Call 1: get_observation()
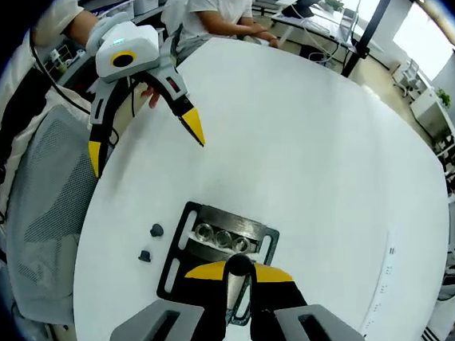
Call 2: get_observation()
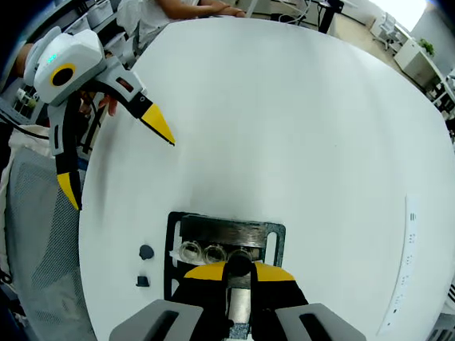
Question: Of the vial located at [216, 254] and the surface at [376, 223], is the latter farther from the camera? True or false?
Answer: true

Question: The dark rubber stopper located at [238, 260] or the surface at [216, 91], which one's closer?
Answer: the dark rubber stopper located at [238, 260]

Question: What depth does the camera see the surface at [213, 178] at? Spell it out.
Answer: twenty centimetres

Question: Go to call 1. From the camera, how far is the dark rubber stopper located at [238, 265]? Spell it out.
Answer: eleven centimetres

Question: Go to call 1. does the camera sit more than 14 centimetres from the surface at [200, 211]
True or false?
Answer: true

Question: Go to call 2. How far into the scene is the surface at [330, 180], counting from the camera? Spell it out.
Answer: nineteen centimetres

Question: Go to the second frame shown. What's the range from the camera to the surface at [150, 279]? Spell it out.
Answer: seventeen centimetres

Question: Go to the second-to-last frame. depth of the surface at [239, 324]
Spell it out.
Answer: sixteen centimetres

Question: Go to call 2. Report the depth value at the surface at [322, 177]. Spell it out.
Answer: twenty centimetres

